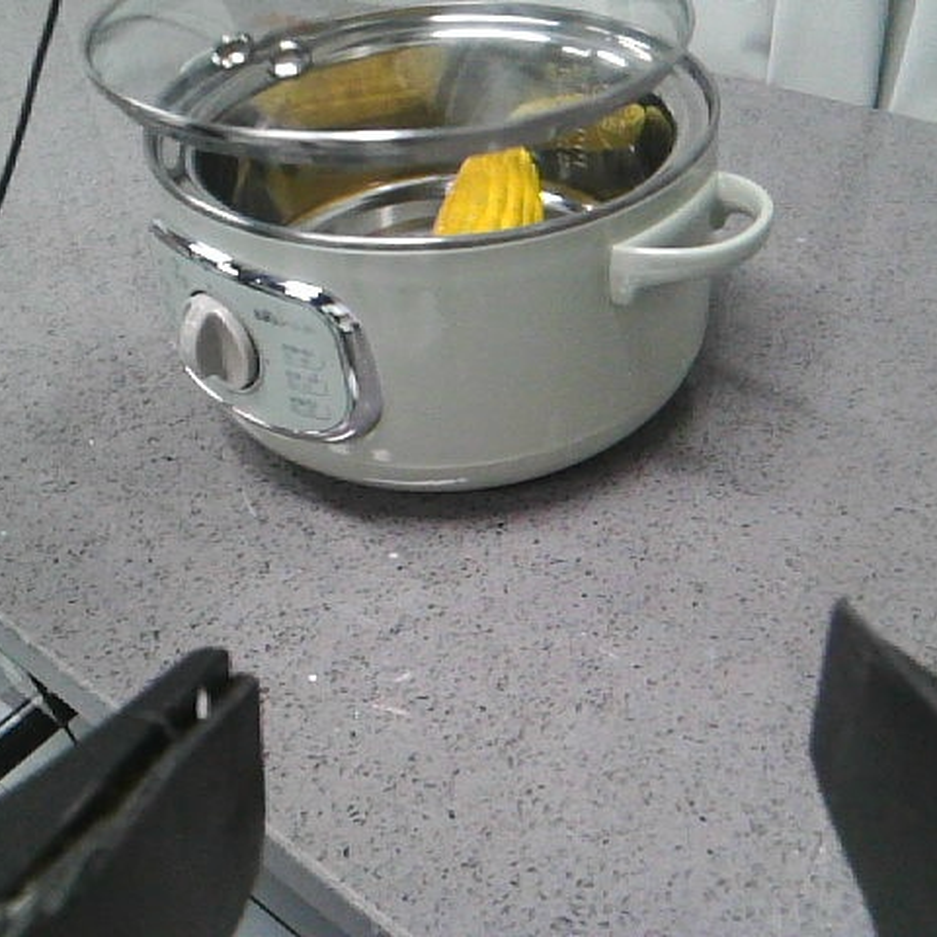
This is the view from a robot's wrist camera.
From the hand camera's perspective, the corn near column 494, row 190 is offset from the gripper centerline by 2.6 cm up.
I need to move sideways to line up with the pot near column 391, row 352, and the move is 4.9 cm to the left.
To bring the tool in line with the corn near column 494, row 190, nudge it left.
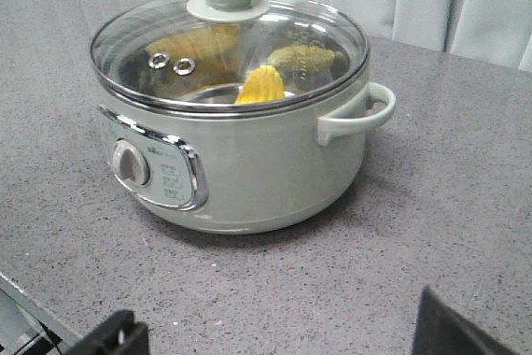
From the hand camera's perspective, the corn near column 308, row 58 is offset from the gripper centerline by 5.4 cm up.
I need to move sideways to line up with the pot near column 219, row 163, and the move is 4.2 cm to the left.
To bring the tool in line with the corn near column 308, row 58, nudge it right.
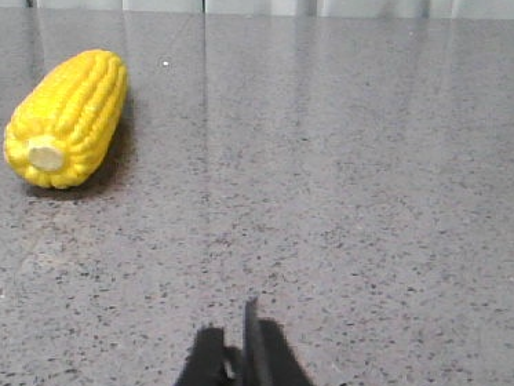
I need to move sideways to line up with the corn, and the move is 8.6 cm to the left.
